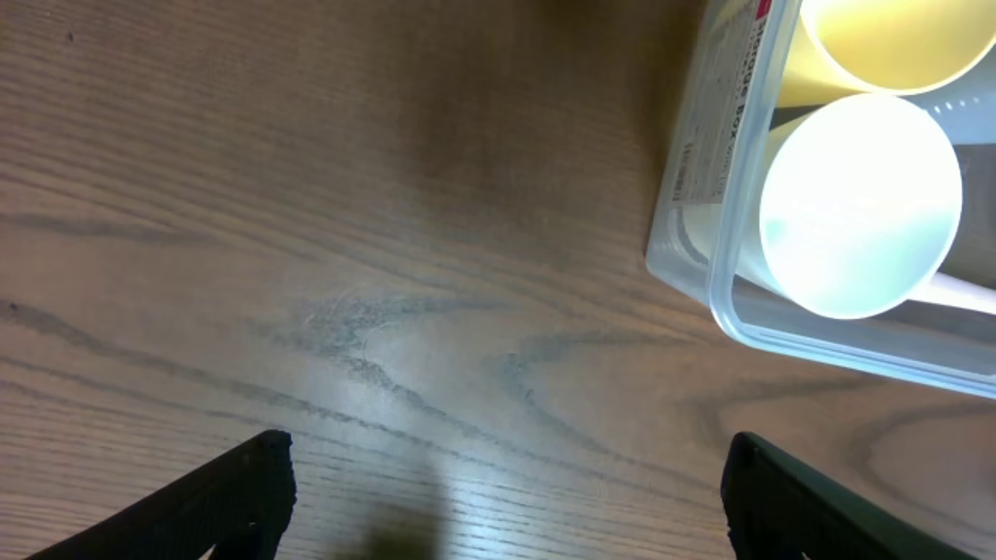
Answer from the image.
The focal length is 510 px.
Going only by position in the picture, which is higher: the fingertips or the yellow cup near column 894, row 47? the yellow cup near column 894, row 47
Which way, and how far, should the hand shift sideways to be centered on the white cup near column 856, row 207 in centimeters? 13.0 centimetres right
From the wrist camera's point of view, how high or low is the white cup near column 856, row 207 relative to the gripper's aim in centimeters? 1.7 centimetres up
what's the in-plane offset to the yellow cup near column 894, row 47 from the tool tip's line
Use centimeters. 15.1 centimetres right; 7.0 centimetres up
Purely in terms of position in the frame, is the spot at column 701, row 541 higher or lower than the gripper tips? lower
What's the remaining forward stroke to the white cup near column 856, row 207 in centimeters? 10.7 centimetres
